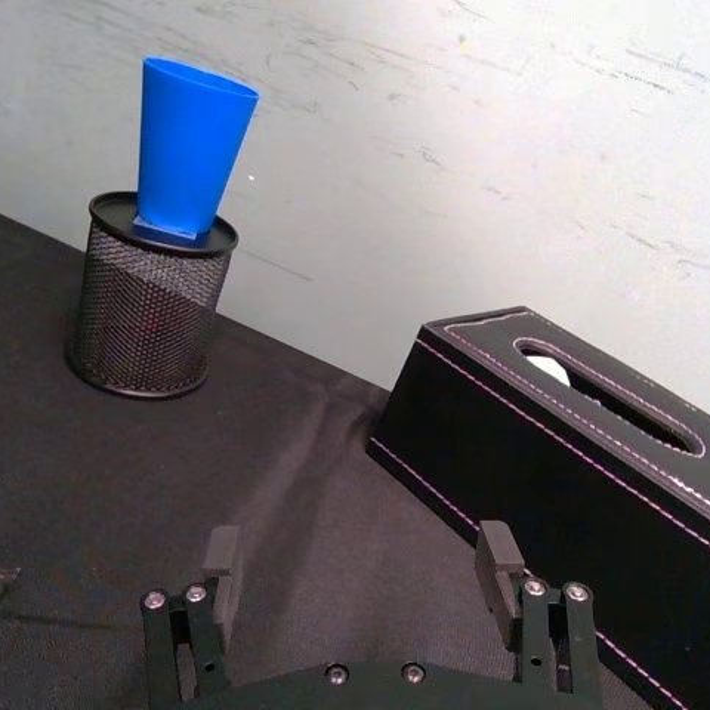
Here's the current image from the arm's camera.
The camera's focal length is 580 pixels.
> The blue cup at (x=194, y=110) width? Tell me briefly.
The width across the blue cup at (x=194, y=110) works out to 50 millimeters.
